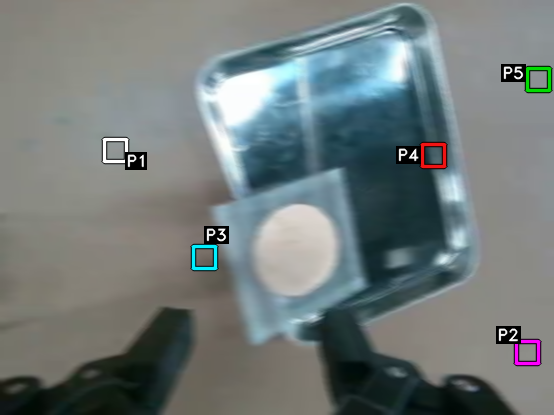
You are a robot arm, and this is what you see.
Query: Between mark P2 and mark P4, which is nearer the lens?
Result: Mark P4.
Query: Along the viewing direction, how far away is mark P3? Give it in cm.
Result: 30.2 cm.
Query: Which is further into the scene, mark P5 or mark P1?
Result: Mark P5.
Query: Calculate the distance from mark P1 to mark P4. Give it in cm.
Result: 28.8 cm.
